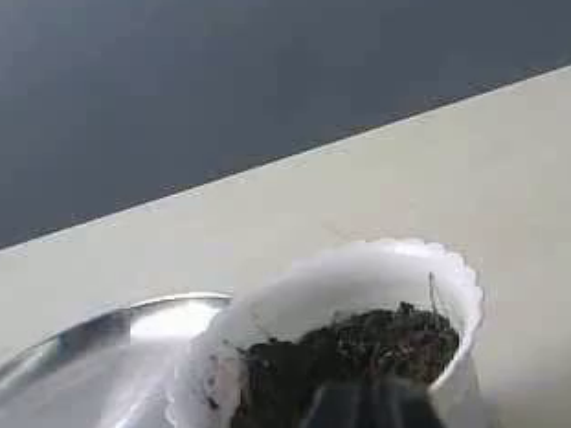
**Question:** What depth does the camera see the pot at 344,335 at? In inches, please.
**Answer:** 15.2in

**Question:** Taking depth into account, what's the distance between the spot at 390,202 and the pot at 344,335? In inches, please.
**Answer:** 8.5in

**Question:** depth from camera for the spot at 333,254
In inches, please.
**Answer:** 15.3in

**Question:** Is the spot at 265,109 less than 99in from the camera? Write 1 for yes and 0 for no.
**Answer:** 1

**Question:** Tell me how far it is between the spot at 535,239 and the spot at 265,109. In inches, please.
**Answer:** 22.4in

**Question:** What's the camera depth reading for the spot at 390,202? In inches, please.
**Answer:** 23.1in

